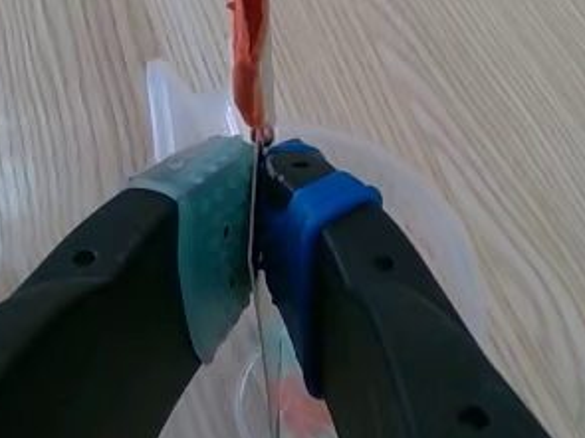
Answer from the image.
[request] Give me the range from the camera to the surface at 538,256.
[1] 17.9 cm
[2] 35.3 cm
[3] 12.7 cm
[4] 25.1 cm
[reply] 4
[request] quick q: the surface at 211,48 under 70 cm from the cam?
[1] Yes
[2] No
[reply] 1
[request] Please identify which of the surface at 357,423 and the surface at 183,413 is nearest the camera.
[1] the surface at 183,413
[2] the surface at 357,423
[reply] 2
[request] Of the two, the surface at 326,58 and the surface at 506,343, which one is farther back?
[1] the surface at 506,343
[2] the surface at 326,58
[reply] 2
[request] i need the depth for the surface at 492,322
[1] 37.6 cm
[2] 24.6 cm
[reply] 2
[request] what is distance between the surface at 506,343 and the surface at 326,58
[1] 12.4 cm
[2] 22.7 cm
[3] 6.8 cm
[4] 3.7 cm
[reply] 1
